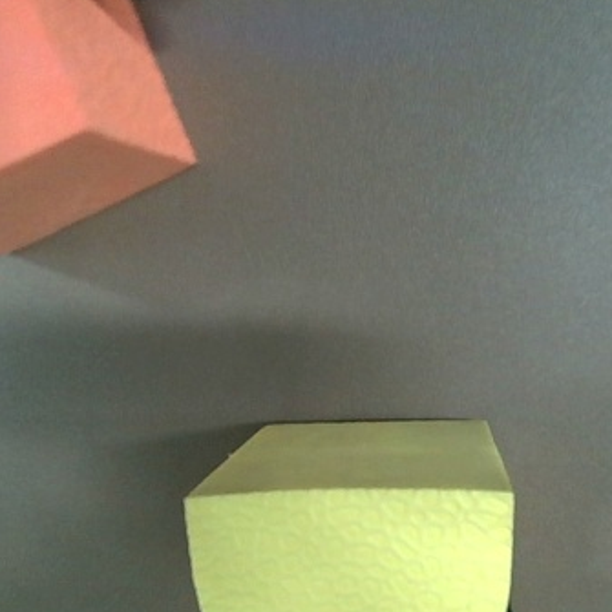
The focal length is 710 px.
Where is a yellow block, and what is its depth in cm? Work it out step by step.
Location: (353, 545)
Edge pixels: (200, 606), (506, 606)
Size in pixels = 506 - 200 = 306 px
Actual size ≈ 5.4 cm
Depth = focal length × actual size / size in pixels = 710 × 5.4 / 306 = 12.5 cm
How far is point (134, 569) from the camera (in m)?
0.21
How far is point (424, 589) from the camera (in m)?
0.12
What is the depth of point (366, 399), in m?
0.20
